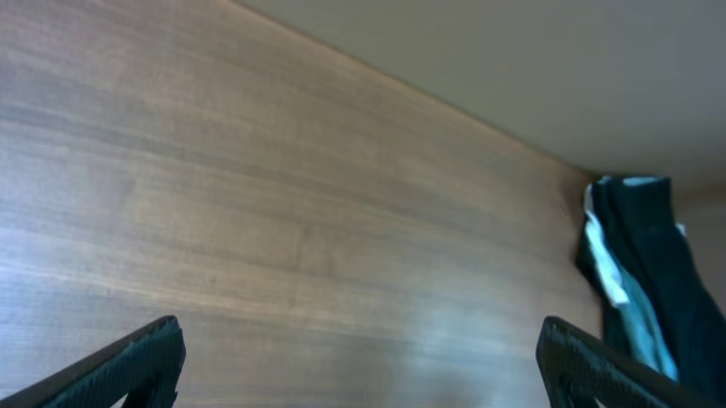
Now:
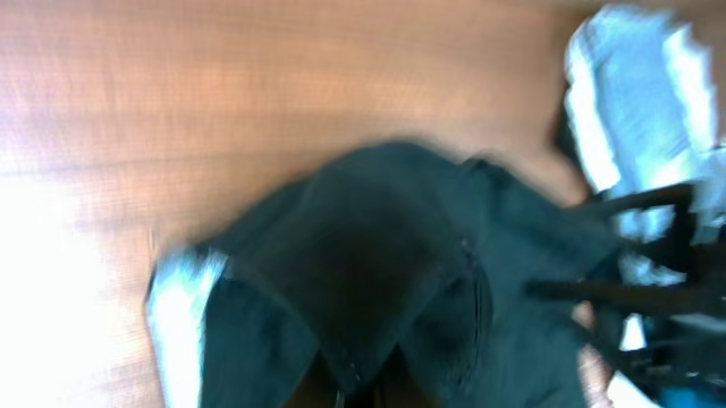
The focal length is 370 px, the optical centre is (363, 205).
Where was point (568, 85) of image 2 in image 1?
[588, 219]
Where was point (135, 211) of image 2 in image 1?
[297, 214]
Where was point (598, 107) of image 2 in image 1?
[609, 242]
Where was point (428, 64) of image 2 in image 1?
[490, 179]
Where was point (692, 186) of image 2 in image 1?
moved
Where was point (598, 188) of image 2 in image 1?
[612, 304]
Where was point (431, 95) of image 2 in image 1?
[492, 201]
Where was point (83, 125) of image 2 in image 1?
[279, 150]
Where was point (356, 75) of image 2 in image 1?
[445, 172]
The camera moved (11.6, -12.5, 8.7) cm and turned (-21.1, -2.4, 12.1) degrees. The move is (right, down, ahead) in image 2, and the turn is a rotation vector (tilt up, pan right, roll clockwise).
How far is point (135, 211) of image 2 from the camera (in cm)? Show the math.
In image 1: (297, 214)
Lens distortion: small
Without the rotation = (297, 214) rotated by (21.1, 2.4, -12.1) degrees = (298, 87)
Parallax in x = 298 - 135 = 163 px
Pixels from centre = 298 - 363 = -65 px
Depth = (focal length * move right - pixels from centre * move ahead) / parallax = (370 * 11.6 - (-65) * 8.7) / 163 = (4292 - (-565.5)) / 163 = 4857.5 / 163 = 29.8 cm
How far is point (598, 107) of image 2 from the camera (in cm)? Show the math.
In image 1: (609, 242)
Lens distortion: small
Without the rotation = (609, 242) rotated by (21.1, 2.4, -12.1) degrees = (635, 43)
Parallax in y = 43 - 107 = -64 px
Pixels from centre = 43 - 205 = -162 px
Depth = (focal length * move down - pixels from centre * move ahead) / parallax = (370 * (-12.5) - (-162) * 8.7) / (-64) = (-4625 - (-1409.4)) / (-64) = -3215.6 / (-64) = 50.2 cm
